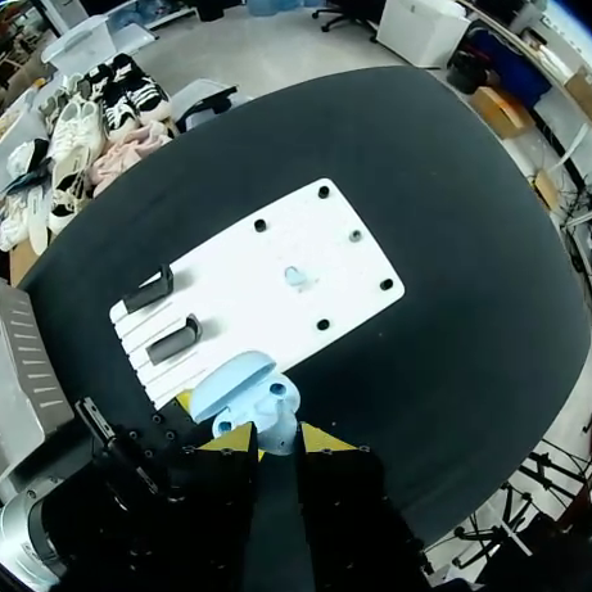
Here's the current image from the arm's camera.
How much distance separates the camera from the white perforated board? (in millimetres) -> 272 millimeters
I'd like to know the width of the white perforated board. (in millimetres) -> 156 millimeters
